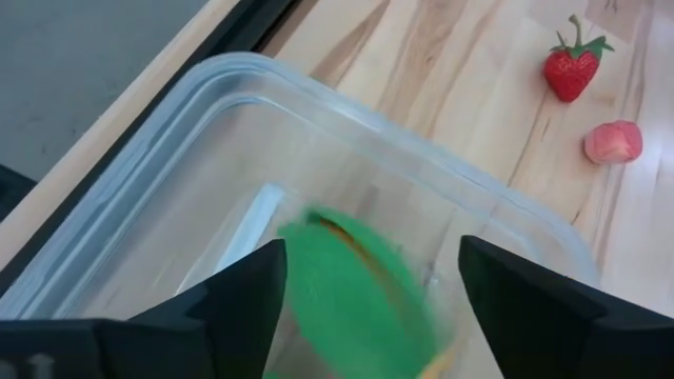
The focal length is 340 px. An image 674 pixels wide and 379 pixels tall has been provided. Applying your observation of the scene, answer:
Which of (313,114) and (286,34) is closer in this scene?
(313,114)

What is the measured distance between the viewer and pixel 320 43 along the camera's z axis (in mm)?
215

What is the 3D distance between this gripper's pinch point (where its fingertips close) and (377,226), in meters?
0.079

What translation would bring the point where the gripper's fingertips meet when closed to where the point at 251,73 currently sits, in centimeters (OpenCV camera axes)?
(-4.3, -6.3, 1.6)

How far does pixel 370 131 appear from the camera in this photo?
13.0 centimetres

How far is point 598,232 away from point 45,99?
1305 mm

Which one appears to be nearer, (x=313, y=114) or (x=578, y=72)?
(x=313, y=114)

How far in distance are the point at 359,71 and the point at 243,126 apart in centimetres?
8.1

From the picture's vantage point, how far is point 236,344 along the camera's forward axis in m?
0.069

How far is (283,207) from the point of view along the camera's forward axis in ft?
0.592

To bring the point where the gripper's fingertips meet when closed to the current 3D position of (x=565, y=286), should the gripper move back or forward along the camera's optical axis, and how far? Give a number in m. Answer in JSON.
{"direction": "back", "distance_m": 0.040}

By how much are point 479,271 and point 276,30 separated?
7.39 inches

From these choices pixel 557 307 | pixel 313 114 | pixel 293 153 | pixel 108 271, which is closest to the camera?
pixel 557 307

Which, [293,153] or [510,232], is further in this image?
[293,153]

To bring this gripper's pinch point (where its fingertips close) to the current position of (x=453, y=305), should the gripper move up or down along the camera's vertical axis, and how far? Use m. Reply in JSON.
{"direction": "down", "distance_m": 0.042}

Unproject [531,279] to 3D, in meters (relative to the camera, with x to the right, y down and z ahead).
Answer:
(0.042, 0.019, 0.074)

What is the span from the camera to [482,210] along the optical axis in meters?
0.140

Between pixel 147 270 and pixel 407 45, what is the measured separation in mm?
202

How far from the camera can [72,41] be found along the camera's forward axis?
3.414ft

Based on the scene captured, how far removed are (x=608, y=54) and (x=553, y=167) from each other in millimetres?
120

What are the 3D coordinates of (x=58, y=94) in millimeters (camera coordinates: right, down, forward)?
(-824, -290, 988)

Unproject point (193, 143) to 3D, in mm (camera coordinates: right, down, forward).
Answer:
(-56, -19, 131)

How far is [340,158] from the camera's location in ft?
0.643

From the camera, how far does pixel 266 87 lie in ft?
0.429

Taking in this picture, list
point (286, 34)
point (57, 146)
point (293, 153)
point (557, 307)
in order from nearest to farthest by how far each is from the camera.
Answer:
point (557, 307) < point (293, 153) < point (286, 34) < point (57, 146)

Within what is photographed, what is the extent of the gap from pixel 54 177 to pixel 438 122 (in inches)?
8.24

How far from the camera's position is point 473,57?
0.235 metres
